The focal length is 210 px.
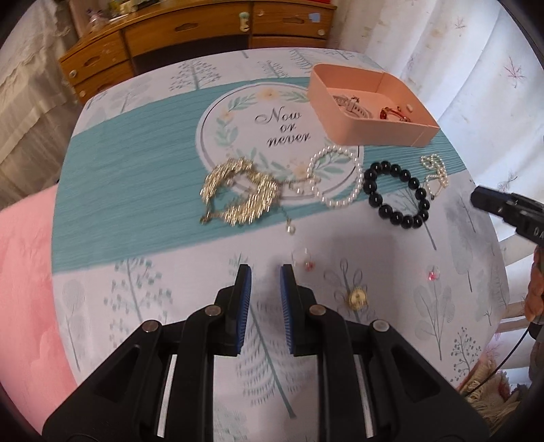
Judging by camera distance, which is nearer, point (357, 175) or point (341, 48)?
point (357, 175)

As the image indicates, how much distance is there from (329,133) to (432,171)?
17.4 centimetres

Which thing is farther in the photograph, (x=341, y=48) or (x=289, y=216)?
(x=341, y=48)

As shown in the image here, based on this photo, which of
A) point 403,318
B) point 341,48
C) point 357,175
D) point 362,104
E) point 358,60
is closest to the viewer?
point 403,318

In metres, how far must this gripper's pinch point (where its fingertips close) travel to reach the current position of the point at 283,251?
0.050

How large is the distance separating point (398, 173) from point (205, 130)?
238 mm

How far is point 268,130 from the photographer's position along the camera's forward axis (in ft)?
0.760

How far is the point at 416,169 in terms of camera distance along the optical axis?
0.230m

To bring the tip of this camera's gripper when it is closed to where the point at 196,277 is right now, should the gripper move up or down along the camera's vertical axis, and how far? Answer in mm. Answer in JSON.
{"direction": "down", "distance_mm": 19}

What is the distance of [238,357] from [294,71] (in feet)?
1.312

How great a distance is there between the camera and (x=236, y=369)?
0.136m

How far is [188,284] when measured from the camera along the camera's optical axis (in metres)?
0.162

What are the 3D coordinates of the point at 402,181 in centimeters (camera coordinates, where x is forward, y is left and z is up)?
(21.9, -16.9, 4.1)

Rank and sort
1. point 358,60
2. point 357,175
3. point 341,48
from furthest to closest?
point 341,48 > point 358,60 > point 357,175

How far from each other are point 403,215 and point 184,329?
0.234 metres

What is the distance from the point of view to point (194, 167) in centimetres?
20.7

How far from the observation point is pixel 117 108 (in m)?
0.247

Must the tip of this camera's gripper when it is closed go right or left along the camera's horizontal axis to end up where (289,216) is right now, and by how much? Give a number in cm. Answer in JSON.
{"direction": "right", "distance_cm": 2.1}

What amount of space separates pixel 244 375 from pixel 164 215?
6.43 inches

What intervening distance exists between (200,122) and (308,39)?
2.635ft

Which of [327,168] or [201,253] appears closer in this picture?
[201,253]

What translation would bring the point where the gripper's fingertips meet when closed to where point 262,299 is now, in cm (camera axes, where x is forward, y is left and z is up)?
(3.1, 0.3, -3.5)

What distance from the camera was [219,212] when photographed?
186 millimetres

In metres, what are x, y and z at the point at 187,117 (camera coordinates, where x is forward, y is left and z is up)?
(0.237, 0.102, 0.125)

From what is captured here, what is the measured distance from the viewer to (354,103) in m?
0.243

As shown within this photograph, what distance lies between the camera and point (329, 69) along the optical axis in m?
0.245

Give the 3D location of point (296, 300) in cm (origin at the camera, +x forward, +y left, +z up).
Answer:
(8.8, -1.3, -3.9)
